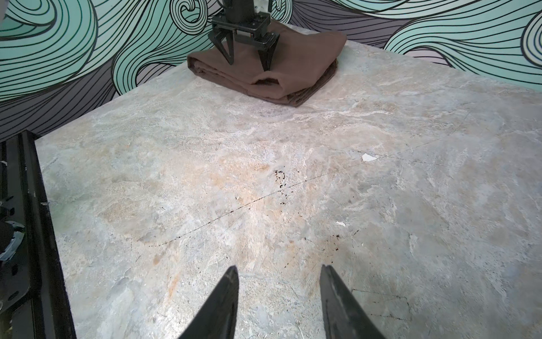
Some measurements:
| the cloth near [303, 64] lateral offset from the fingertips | right 6.5 cm |
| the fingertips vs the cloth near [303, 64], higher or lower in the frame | lower |
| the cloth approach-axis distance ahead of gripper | 40.9 cm |
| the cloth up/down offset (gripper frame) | up 8.8 cm |
